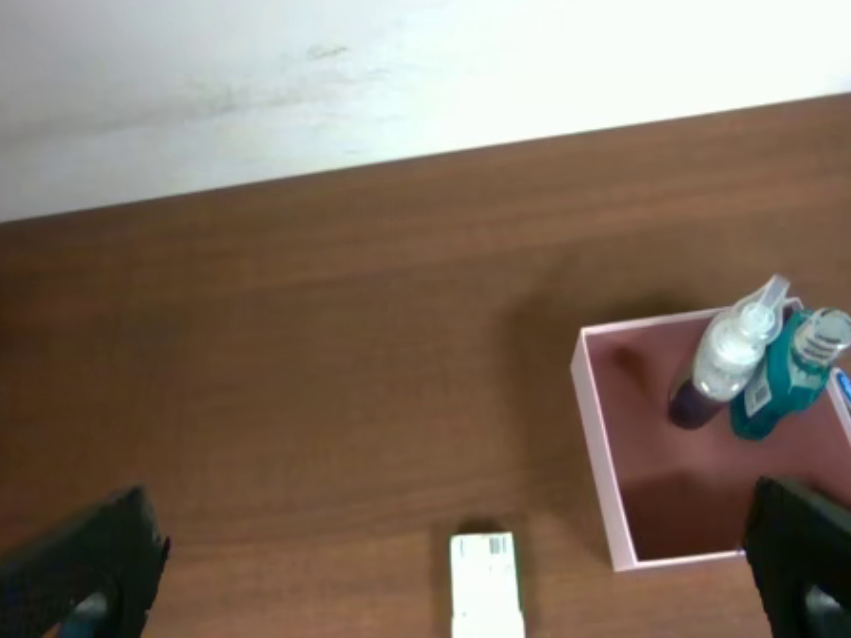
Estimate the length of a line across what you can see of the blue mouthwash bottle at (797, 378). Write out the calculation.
True span ~ 4.5 cm
Edges: (766, 358), (818, 393)
Apparent span = sqrt((818 - 766)**2 + (393 - 358)**2) = 63 px
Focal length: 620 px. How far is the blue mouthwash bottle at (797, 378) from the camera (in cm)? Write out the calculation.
Distance = focal length * true span / apparent span = 620 * 4.5 / 63 = 44.3 cm
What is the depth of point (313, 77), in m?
0.630
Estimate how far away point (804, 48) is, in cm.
68.1
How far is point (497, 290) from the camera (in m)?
0.661
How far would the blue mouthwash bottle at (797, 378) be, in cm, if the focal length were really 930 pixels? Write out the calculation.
Distance = focal length * true span / apparent span = 930 * 4.5 / 63 = 66.4 cm
